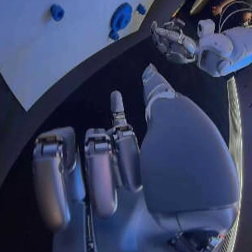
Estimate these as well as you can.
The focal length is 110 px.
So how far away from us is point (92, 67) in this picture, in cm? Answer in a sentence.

From where the picture was taken, point (92, 67) is about 31.1 cm away.

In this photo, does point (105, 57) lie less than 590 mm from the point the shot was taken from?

Yep.

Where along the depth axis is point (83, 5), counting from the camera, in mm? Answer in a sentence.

Point (83, 5) lies at roughly 118 mm from the camera.

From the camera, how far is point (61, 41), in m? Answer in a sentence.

Point (61, 41) lies at roughly 0.141 m from the camera.

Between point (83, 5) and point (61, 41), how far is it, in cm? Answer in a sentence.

The distance from point (61, 41) to point (83, 5) is 5.4 cm.

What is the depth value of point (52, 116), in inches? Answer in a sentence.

Point (52, 116) lies at roughly 10.9 in from the camera.

